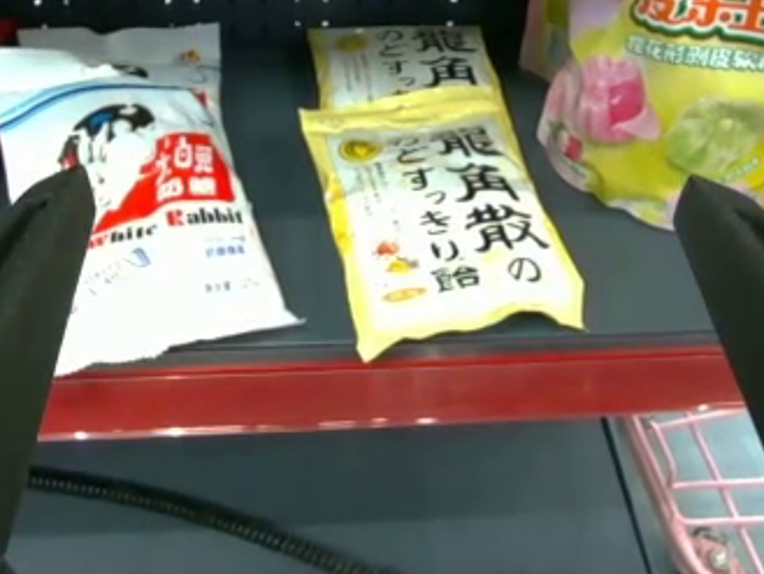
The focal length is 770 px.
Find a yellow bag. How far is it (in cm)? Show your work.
Location: (456, 256)
Edge pixels: (336, 245), (535, 196)
Size in the image = √((535 − 336)² + (245 − 196)²) = 205 px
True size ≈ 11.1 cm
Distance from the camera = focal length × true size ÷ size in the image = 770 × 11.1 ÷ 205 = 41.7 cm
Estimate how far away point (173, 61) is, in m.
0.497
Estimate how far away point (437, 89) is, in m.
0.475
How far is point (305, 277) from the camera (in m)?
0.395
